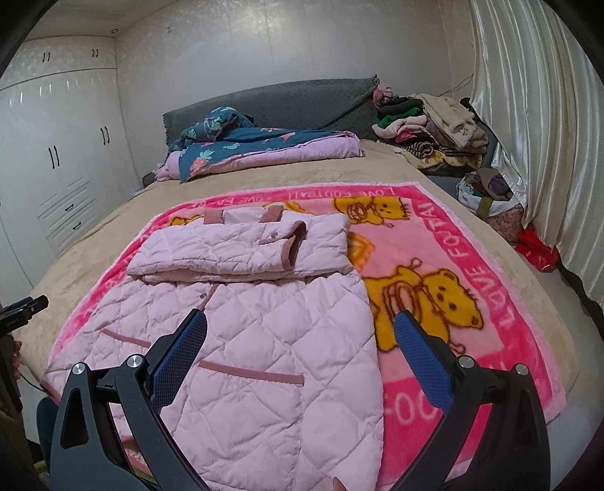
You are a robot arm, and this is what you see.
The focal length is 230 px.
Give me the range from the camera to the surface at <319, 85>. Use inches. Depth: 70.6 in.
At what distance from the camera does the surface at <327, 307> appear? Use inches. The surface at <327, 307> sits about 13.2 in away.
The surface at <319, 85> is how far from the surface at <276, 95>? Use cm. It's about 42.0 cm.
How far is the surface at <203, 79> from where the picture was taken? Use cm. It's about 182.2 cm away.
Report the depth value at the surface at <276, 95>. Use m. It's about 1.822 m away.
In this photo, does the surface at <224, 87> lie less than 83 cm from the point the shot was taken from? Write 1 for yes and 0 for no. 0
